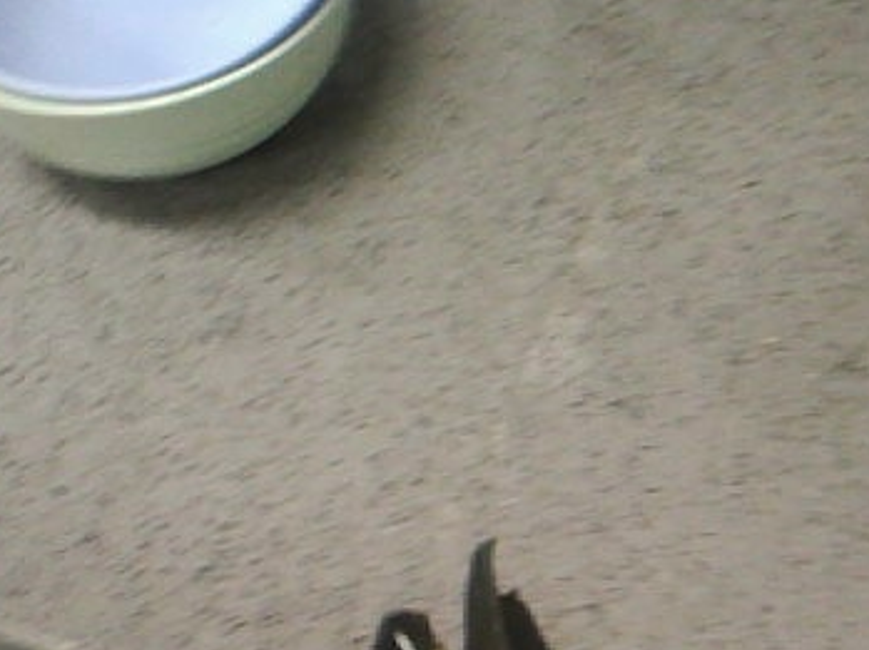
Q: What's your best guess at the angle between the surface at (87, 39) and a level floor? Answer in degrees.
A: Roughly 19 deg.
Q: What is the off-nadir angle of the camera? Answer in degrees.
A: Roughly 36 deg.
